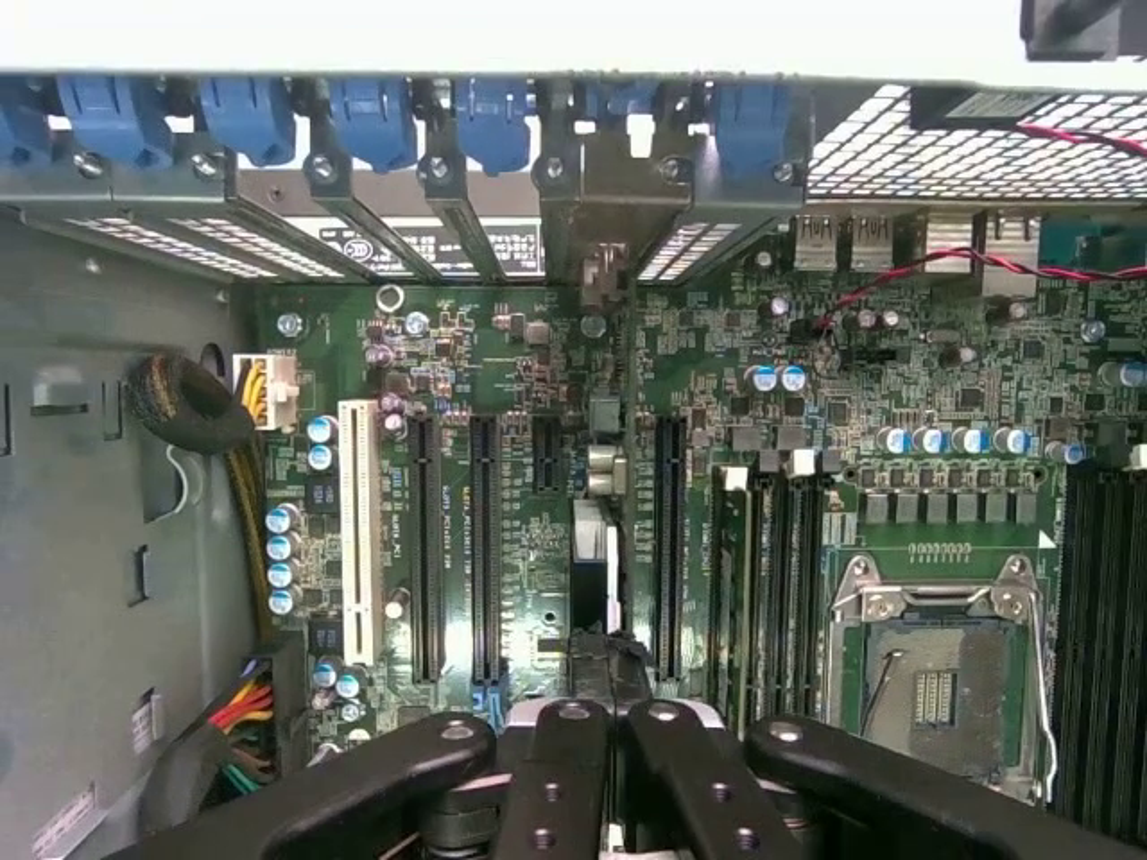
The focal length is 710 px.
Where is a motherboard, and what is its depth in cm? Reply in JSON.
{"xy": [814, 511], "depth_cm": 23.9}
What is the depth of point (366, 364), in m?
0.234
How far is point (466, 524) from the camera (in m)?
0.238
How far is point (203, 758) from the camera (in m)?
0.187
